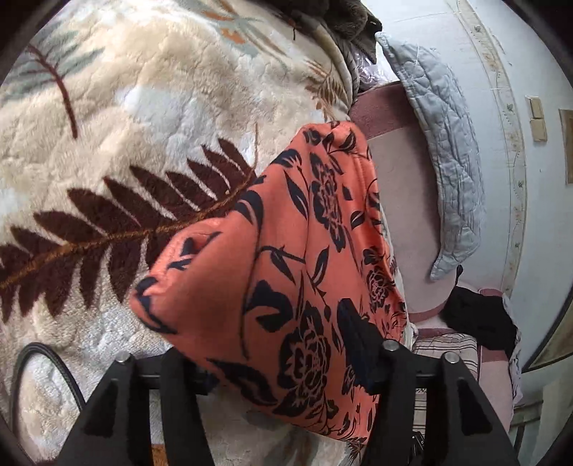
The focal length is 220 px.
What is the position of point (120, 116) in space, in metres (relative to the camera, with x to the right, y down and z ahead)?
(-0.072, -0.057, 0.063)

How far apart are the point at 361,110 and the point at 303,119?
0.287 m

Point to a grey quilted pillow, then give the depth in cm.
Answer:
[447,151], 32.1 cm

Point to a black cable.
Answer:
(60, 363)

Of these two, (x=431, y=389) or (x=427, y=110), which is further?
(x=427, y=110)

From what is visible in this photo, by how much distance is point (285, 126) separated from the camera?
18.1cm

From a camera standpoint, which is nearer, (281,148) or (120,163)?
(120,163)

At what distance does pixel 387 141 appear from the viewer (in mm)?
407

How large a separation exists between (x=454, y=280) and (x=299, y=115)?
81.2cm

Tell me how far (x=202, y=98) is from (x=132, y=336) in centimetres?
12.4

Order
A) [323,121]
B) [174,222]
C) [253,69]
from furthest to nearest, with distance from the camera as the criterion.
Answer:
[323,121] > [253,69] > [174,222]

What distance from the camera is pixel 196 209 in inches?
4.15

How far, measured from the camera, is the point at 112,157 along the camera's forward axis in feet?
0.211

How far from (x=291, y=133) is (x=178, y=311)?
0.187 meters

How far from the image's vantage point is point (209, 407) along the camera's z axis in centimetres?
9.2

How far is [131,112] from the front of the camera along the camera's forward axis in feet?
0.217

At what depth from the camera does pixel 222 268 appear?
0.213 ft

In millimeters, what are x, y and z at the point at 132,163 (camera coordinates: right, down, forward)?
(-66, -35, 72)

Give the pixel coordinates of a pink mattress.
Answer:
[400,186]

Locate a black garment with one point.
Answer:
(480, 322)

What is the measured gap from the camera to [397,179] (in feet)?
1.463
